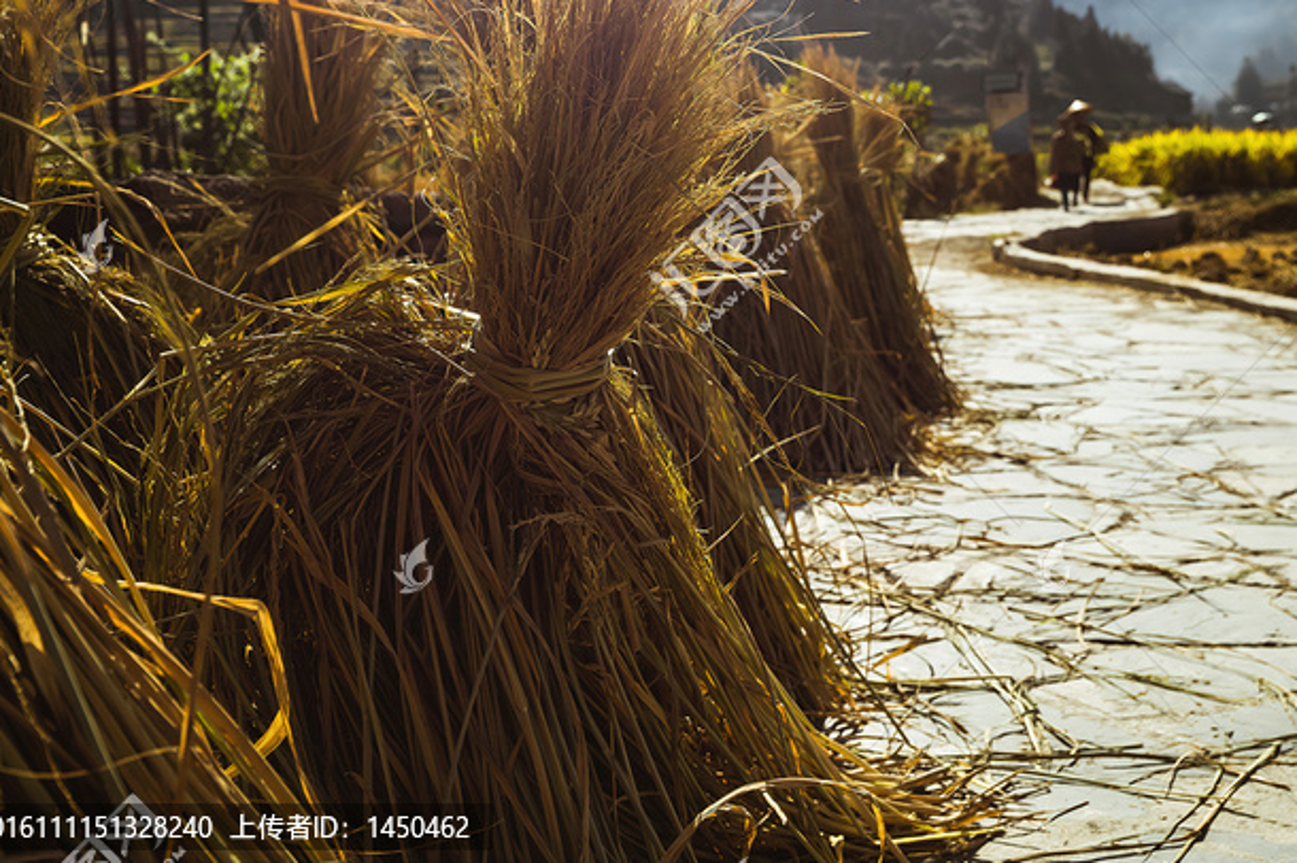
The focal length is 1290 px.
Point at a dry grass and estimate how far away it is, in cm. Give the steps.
Location: (868, 243)
Endpoints: (809, 52), (923, 413)
Span in pixels = sqrt((923 - 809)**2 + (413 - 52)**2) = 379 px
Real span ~ 80.0 cm
Depth = focal length * real span / span in pixels = 1290 * 80.0 / 379 = 272.3 cm
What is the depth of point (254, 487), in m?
1.066
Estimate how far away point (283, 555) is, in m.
1.079
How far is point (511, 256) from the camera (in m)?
1.087
